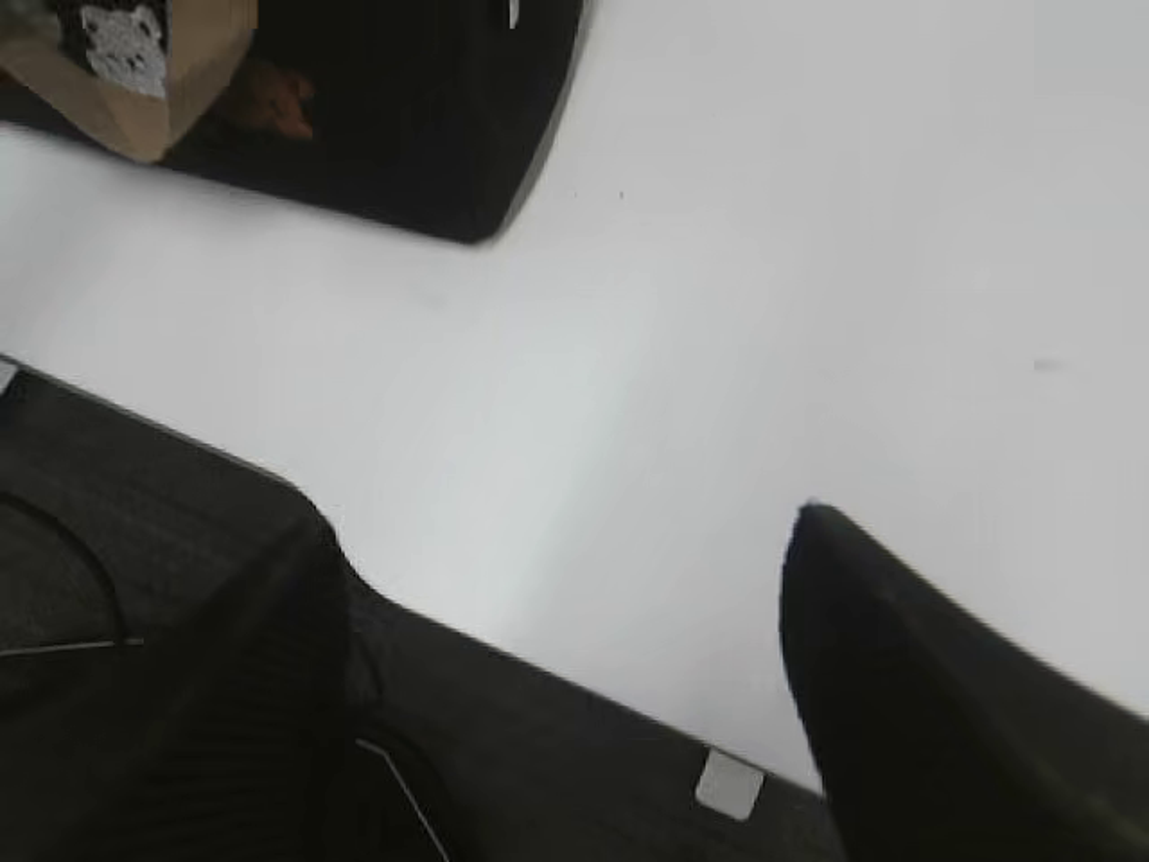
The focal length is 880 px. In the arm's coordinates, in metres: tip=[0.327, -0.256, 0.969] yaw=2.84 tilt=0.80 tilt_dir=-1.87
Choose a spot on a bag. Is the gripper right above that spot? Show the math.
Bag: pixel (431, 106)
Spot straight below the gripper: (561, 678)
Offset right in the image: about -0.040 m
Offset up in the image: about 0.174 m
Image right, in the arm's axes = (cos(yaw), sin(yaw)) = (cos(2.84), sin(2.84)) = (-0.955, 0.297)
Image up, in the arm's axes = (-sin(yaw), cos(yaw)) = (-0.297, -0.955)
Move = offset right * image right + offset up * image up = -0.040 * (-0.955, 0.297) + 0.174 * (-0.297, -0.955) = (-0.013, -0.178) m
Target = tip + move = (0.327, -0.256) + (-0.013, -0.178) = (0.314, -0.434) m
Length of the move = sqrt((-0.013)^2 + (-0.178)^2) = 0.178 m
Lined up (within 0.02 m)? 0.178 >= 0.02, so no
